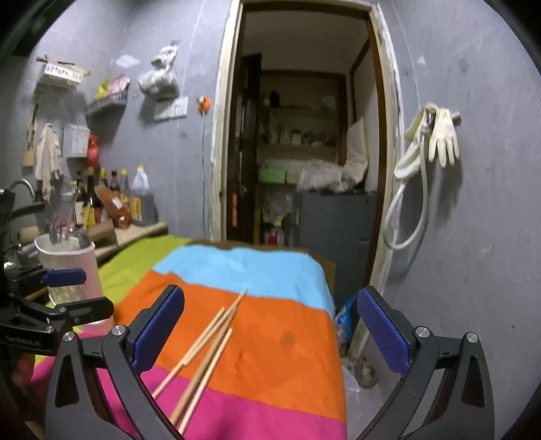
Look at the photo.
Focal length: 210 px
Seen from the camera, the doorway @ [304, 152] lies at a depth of 196cm.
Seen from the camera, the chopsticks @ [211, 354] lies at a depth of 21cm.
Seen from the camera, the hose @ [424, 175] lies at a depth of 54cm.
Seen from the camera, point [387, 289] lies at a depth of 80cm.
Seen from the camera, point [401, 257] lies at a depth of 75cm.
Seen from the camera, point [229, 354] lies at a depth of 22cm.
